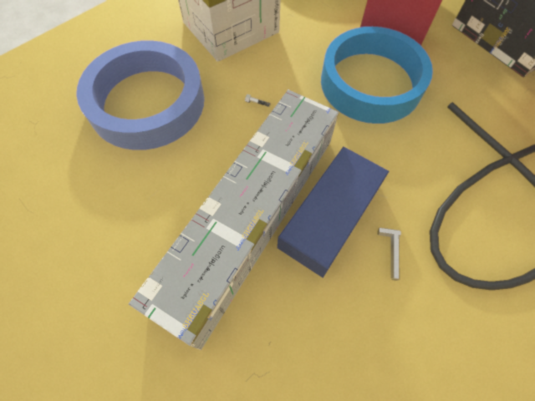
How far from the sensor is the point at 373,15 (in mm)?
332

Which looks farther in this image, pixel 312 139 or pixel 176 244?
pixel 312 139

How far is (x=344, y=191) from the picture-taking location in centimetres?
25.4

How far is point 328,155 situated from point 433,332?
150 millimetres

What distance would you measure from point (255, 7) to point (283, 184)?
0.181 meters

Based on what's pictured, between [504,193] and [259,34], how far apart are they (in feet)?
0.840

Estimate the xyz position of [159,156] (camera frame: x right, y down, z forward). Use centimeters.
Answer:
(-8.9, -3.6, 29.5)

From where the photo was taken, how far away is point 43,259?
0.257 meters

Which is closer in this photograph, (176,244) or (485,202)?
(176,244)

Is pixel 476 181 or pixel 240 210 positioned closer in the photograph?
pixel 240 210

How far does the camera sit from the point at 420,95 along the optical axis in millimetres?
298

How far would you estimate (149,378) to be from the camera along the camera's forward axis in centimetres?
22.4

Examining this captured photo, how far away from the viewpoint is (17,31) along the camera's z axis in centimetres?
154.9

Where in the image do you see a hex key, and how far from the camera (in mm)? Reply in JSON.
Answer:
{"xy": [394, 251], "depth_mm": 255}

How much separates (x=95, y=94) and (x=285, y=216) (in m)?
0.190

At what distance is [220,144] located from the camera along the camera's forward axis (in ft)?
0.988

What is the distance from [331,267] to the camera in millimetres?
255

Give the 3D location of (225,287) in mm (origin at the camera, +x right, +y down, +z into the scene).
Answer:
(-24, 51, 208)
